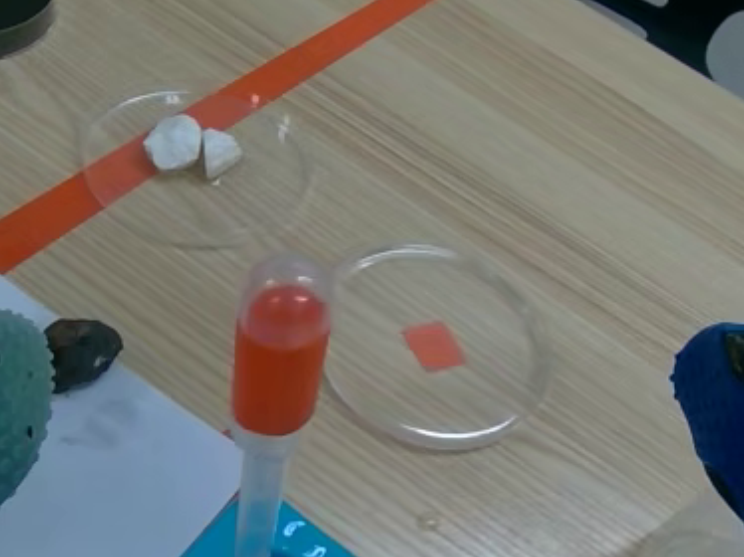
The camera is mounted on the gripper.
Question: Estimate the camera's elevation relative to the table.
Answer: The camera is at 237 mm.

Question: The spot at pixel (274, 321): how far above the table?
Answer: Its height is 157 mm.

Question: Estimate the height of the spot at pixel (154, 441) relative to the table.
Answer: It's 0 mm up.

